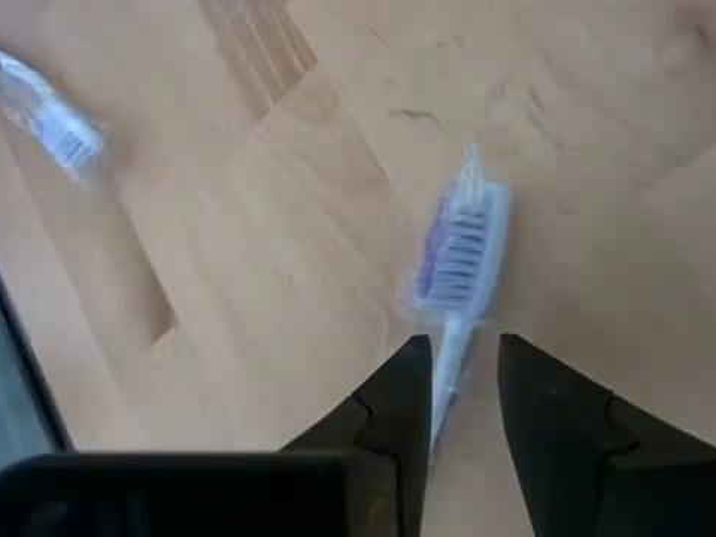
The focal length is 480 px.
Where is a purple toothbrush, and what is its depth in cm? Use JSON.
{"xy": [455, 269], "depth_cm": 11.0}
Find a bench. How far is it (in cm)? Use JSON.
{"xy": [652, 269], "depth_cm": 9.7}
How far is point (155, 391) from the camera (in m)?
0.17
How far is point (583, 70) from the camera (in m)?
0.10
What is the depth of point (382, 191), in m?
0.12
